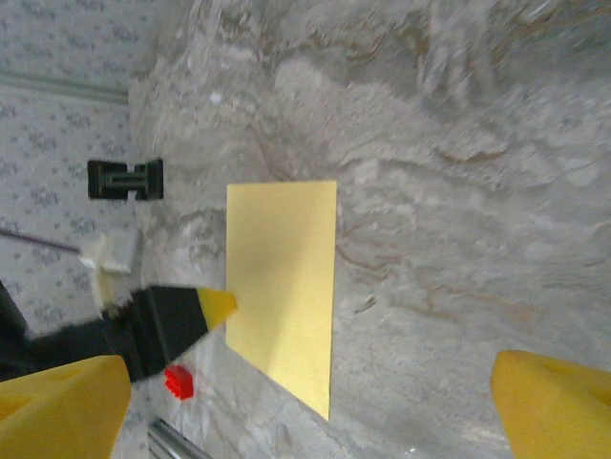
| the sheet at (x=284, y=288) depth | 340 mm |
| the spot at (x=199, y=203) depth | 503 mm |
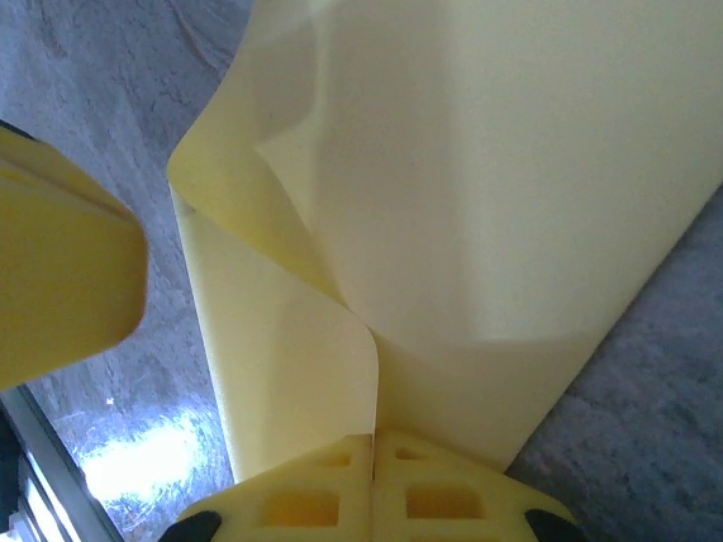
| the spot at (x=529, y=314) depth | 72 mm |
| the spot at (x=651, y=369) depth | 63 mm |
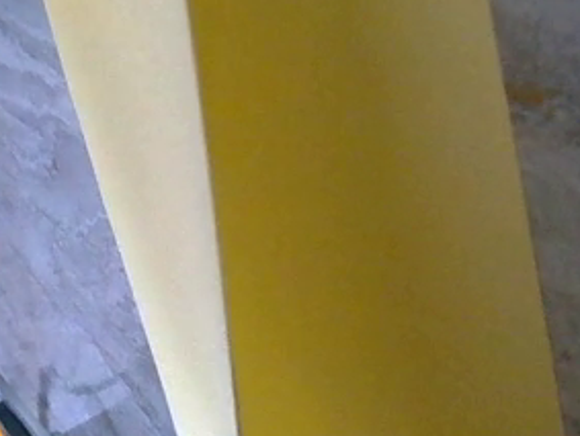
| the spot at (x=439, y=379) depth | 81 mm |
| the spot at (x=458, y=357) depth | 77 mm |
